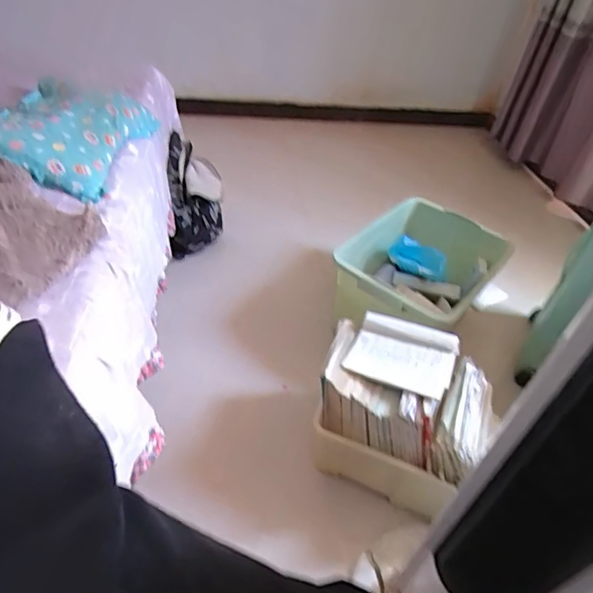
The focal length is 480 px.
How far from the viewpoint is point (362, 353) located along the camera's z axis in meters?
1.04

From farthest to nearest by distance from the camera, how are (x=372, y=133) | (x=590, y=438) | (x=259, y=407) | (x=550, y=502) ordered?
(x=372, y=133) → (x=259, y=407) → (x=550, y=502) → (x=590, y=438)

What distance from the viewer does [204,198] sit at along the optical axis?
1.62 meters

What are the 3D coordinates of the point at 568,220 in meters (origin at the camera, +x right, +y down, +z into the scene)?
(1.281, -0.361, 2.316)

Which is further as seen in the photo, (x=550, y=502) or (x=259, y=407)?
(x=259, y=407)

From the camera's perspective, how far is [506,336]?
5.519ft

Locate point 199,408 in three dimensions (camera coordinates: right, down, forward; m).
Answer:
(-0.268, 0.307, 1.325)

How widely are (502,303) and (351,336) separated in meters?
0.89

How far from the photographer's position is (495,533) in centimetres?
69.6

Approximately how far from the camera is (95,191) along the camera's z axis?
36.18 inches

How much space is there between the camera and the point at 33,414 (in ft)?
0.73

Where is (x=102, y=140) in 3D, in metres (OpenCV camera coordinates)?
(-0.427, -0.344, 1.024)

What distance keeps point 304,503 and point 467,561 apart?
0.50 m

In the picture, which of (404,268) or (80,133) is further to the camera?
(404,268)

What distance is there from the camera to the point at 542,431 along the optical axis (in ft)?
1.77

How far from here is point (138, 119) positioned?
118.8 cm

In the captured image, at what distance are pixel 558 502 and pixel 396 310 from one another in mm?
659

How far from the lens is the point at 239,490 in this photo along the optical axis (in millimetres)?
1215

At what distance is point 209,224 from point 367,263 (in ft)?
1.86

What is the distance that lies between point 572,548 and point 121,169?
1019 mm

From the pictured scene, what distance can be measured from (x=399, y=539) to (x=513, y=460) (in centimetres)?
53.7

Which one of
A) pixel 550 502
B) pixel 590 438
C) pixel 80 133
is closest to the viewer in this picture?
pixel 590 438

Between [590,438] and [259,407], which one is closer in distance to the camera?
[590,438]
